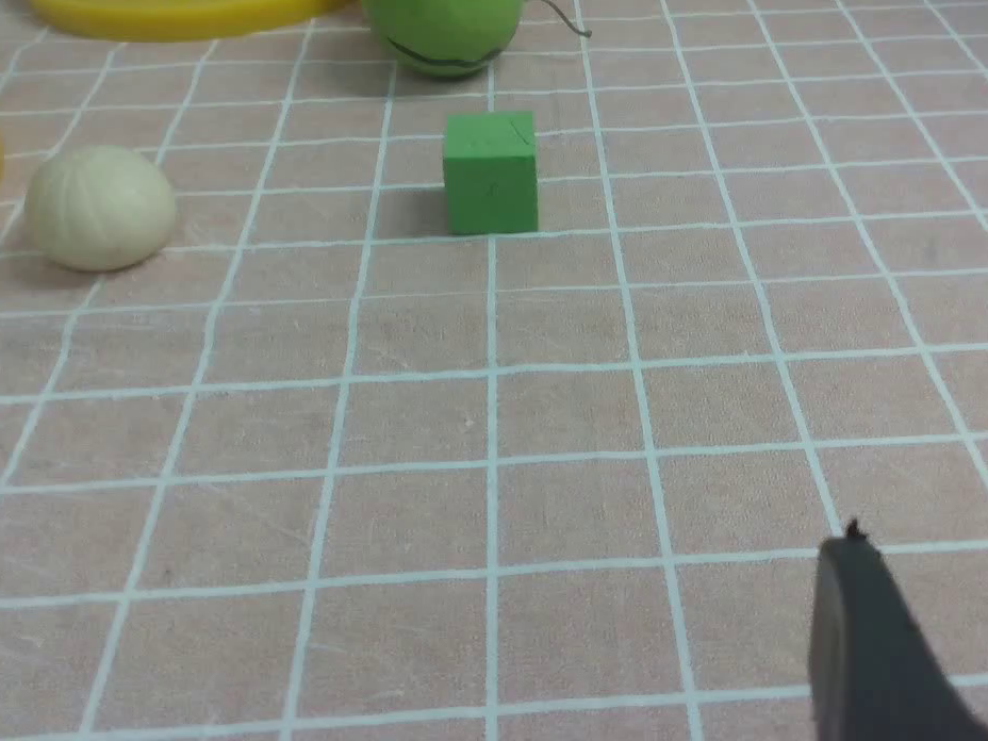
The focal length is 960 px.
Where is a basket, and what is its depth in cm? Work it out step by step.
Pixel: (116, 7)
Edge pixels: (34, 8), (334, 8)
Span in the image = 334 - 34 = 300 px
True span ~ 15.8 cm
Distance = focal length * true span / span in the image = 960 * 15.8 / 300 = 50.6 cm
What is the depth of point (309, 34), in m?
0.51
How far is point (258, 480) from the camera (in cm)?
28.5
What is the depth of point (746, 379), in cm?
31.3
